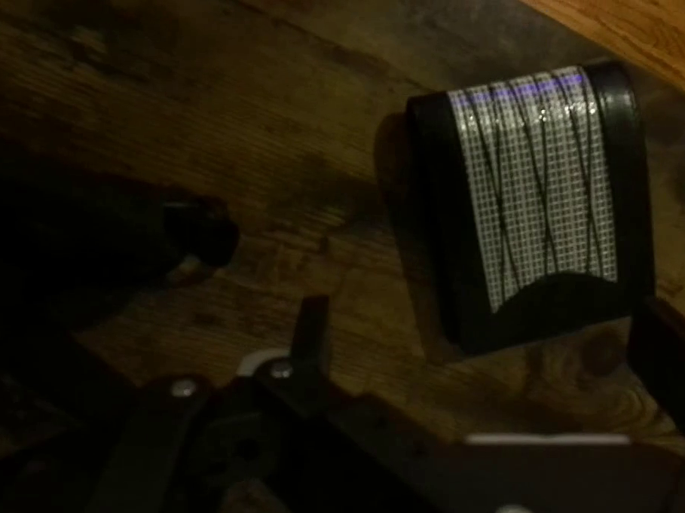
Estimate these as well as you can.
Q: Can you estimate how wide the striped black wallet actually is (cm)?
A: Approximately 9.5 cm.
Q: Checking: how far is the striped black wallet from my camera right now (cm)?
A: Approximately 22.5 cm.
